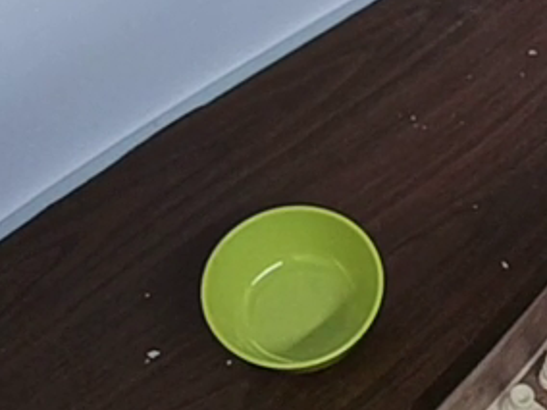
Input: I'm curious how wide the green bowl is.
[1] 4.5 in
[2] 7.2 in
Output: 1
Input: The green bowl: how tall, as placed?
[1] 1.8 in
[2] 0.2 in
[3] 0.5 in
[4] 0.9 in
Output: 1
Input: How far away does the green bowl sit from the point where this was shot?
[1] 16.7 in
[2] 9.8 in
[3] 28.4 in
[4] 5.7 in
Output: 1
